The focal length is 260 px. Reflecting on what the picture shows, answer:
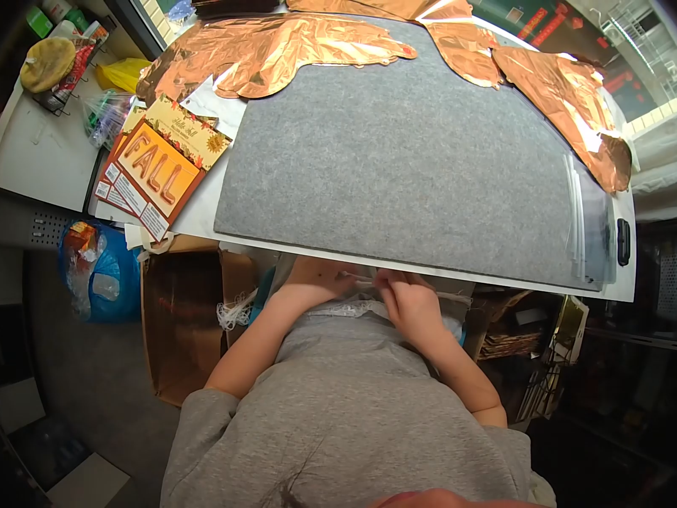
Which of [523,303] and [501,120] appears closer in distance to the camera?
[501,120]

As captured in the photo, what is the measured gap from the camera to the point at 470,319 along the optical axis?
63.7 centimetres

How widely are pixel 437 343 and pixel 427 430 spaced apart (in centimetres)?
14.6

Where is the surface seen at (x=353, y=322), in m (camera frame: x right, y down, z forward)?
(0.025, 0.116, 0.432)

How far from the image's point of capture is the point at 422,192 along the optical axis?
29.8 centimetres

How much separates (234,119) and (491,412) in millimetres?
607

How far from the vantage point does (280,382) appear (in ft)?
0.860

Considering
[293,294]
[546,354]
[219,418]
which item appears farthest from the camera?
[546,354]

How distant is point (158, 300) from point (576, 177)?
44.03 inches

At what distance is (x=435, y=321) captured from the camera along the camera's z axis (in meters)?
0.340

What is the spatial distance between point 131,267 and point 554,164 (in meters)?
1.156

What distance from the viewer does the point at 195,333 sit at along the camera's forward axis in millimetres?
807

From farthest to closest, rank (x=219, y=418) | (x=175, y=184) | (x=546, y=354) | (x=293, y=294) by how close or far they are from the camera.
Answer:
1. (x=546, y=354)
2. (x=293, y=294)
3. (x=175, y=184)
4. (x=219, y=418)

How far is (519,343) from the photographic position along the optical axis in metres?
0.605

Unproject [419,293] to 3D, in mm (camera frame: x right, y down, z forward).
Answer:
(108, 52, 331)

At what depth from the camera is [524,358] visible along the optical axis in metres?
0.599

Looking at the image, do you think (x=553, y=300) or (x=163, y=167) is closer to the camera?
(x=163, y=167)

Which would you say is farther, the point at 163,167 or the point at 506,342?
the point at 506,342

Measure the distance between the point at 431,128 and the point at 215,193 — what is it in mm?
293

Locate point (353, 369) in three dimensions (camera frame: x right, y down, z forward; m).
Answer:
(0.019, 0.155, 0.325)

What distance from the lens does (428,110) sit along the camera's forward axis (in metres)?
0.307

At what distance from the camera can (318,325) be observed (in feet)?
1.393

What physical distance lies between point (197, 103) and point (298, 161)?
205 millimetres
